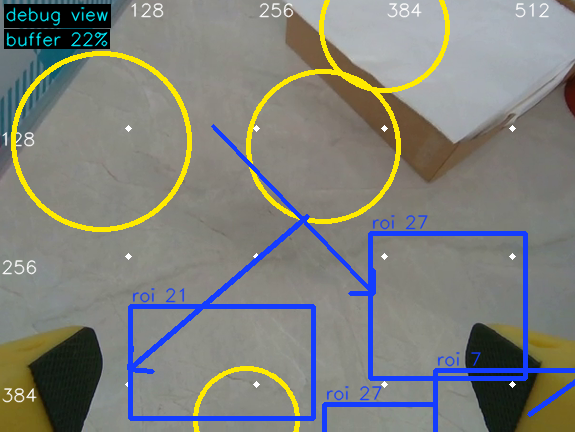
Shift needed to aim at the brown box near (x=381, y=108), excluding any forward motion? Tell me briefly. Approximately 8.4 centimeters to the right and 0.8 centimeters up.
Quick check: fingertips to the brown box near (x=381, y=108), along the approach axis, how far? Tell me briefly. 24.5 centimeters ahead.
